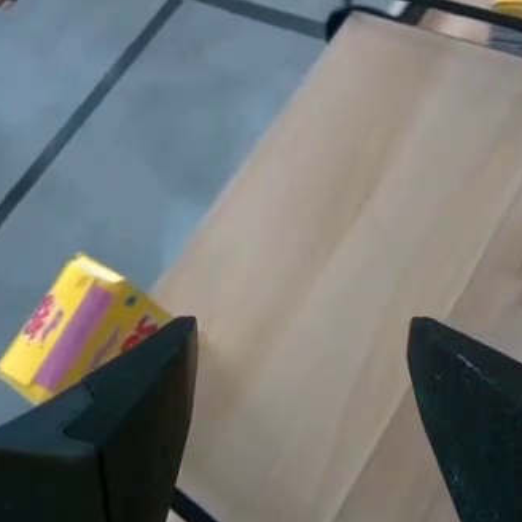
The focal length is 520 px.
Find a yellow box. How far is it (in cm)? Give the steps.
Pixel: (94, 317)
Edges: (31, 402), (126, 280)
Apparent size = √((126 - 31)² + (402 - 280)²) = 155 px
True size ≈ 7.3 cm
Distance from the camera = focal length · true size / apparent size = 520 · 7.3 / 155 = 24.5 cm
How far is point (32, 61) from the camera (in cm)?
213.9
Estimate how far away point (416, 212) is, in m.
0.37
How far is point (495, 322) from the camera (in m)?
0.47
